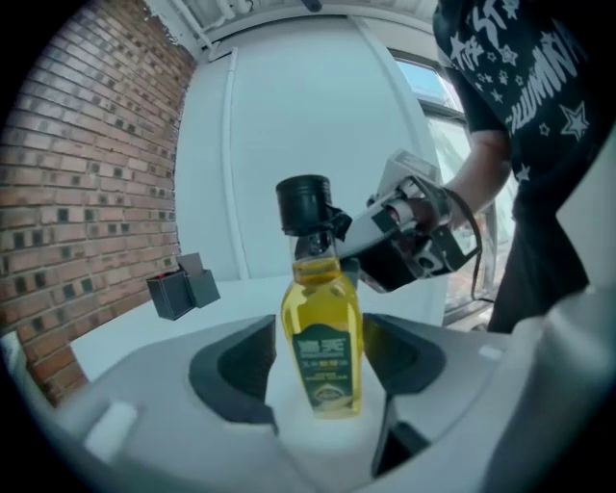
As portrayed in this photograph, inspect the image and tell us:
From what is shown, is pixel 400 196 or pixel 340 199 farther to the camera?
pixel 340 199

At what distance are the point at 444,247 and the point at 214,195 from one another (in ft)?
2.624

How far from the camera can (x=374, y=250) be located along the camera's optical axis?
0.496ft

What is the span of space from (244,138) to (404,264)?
79.5cm

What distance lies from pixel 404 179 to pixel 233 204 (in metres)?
0.644

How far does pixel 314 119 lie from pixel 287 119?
0.415 feet

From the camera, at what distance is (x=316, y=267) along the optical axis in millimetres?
81

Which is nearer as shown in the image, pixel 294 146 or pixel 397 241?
pixel 397 241

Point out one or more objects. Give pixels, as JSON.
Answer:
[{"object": "bottle", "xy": [322, 336]}]

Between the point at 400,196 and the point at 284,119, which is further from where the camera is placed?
the point at 284,119

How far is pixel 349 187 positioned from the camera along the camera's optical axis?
1.933 feet

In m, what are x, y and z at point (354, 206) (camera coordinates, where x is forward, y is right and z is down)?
(0.598, 0.175, -0.163)

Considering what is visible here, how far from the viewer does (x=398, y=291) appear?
320mm

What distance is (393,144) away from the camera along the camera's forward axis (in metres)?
0.548

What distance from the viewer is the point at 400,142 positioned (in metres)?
0.539

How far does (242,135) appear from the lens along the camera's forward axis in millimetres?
557

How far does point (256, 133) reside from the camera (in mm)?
557

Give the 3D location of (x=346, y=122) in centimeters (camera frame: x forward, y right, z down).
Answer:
(55.3, 15.0, -57.0)
